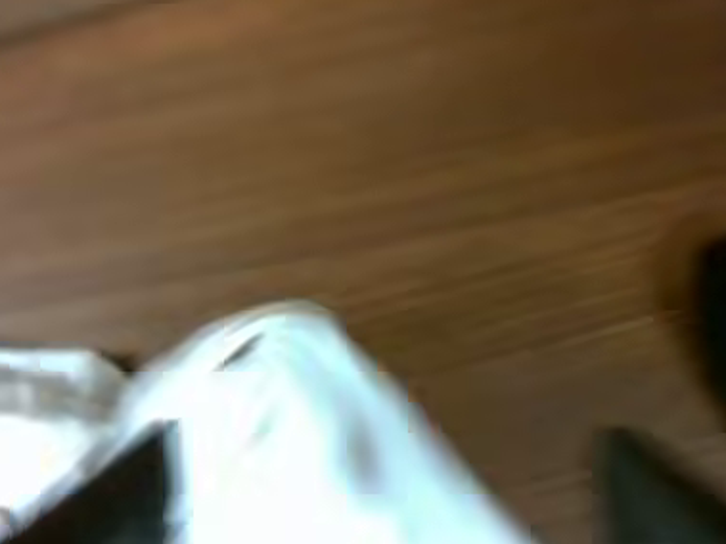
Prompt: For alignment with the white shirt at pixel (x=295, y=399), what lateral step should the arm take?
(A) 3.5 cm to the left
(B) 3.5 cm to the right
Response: A

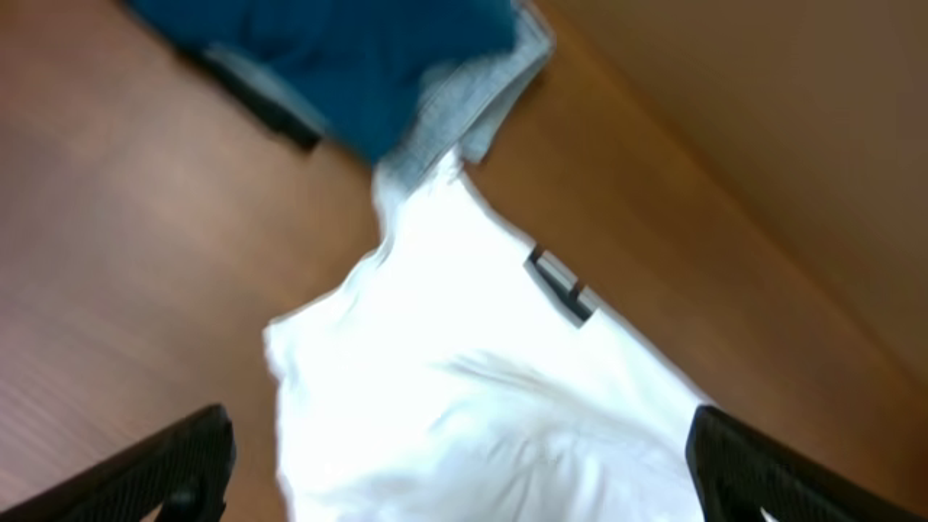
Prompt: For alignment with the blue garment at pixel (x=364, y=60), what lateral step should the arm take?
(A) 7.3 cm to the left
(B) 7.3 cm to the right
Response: A

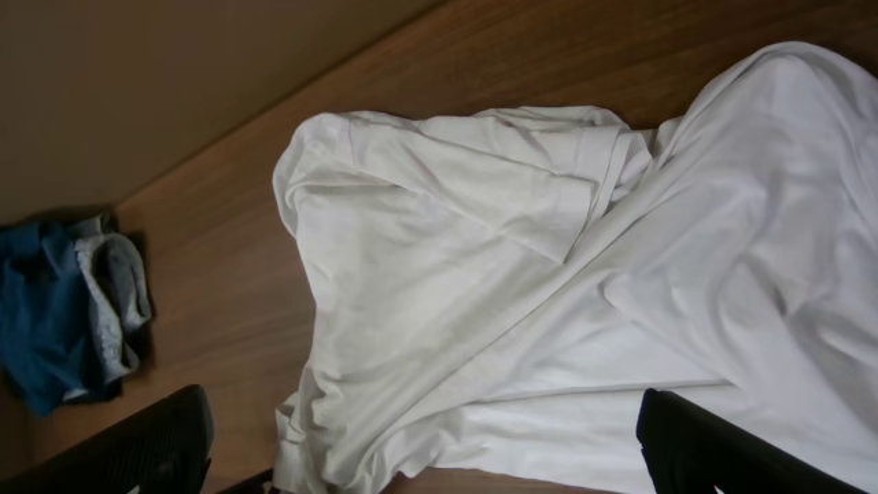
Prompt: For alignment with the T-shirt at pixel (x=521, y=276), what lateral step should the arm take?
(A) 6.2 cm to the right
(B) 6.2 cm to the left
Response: A

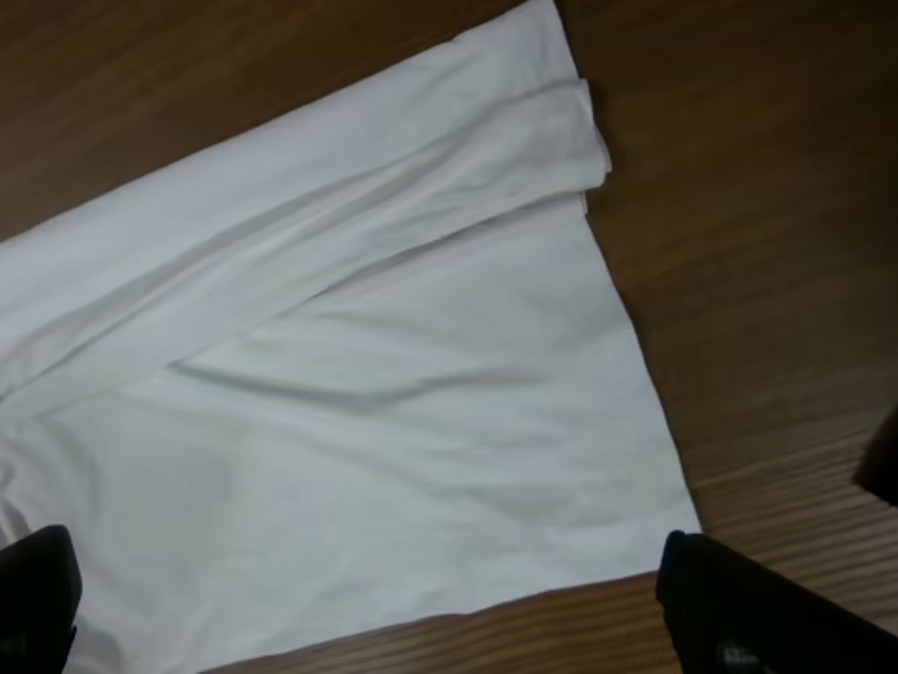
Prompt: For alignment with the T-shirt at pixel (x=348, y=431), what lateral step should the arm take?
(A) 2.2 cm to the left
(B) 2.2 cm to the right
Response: A

